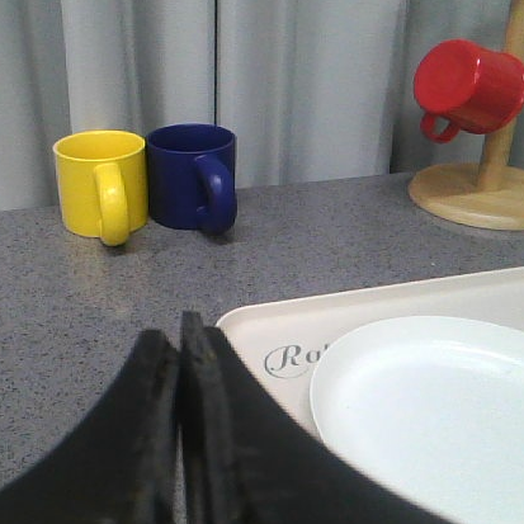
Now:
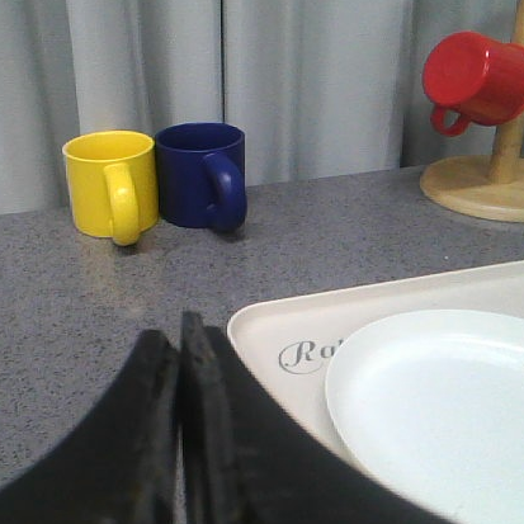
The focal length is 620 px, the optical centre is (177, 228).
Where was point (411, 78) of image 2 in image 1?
[402, 84]
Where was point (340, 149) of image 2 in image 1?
[331, 153]
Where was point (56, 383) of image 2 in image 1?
[40, 384]
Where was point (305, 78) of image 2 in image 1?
[297, 82]
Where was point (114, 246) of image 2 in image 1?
[103, 246]
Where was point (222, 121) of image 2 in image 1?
[214, 123]
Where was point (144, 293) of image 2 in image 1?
[131, 294]
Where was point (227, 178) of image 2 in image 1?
[218, 180]
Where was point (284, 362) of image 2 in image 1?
[270, 366]
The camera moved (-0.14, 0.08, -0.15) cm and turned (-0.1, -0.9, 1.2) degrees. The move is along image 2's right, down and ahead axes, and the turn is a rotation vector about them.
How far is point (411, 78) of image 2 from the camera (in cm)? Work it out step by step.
Same point in image 1: (402, 84)
Lens distortion: small
Corrected for the turn = (402, 84) rotated by (0.1, 0.9, -1.2) degrees = (410, 77)
Parallax in x = 410 − 411 = -1 px, too small to triangulate
Depth by eye ≈ 68.0 cm
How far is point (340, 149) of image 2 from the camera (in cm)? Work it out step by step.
Same point in image 1: (331, 153)
Lens distortion: small
Corrected for the turn = (331, 153) rotated by (0.1, 0.9, -1.2) degrees = (340, 148)
Parallax in y = 148 − 149 = -1 px, too small to triangulate
Depth by eye ≈ 69.8 cm
